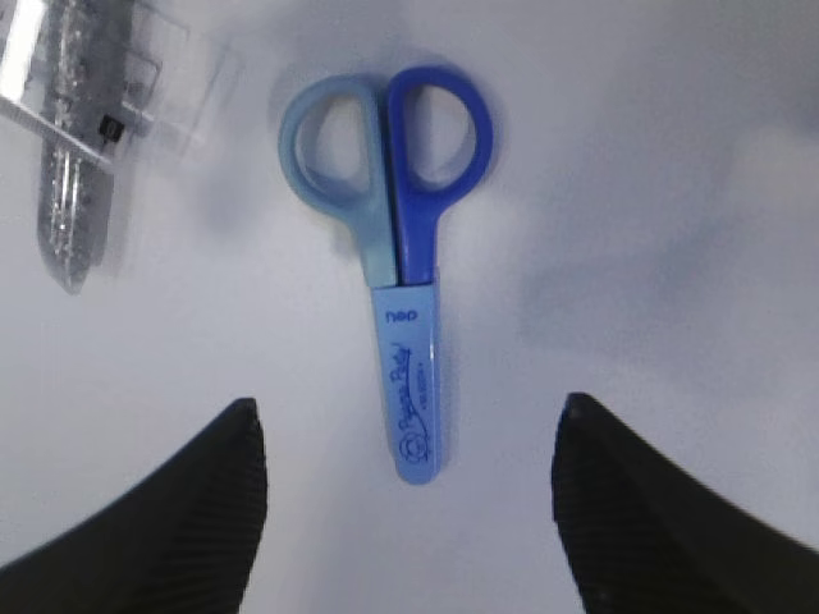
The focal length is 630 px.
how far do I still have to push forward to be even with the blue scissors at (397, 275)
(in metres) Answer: The approach-axis offset between the TCP and the blue scissors at (397, 275) is 0.057 metres.
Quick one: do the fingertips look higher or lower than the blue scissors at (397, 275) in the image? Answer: The fingertips are lower in the image.
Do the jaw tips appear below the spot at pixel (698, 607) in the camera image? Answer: No.
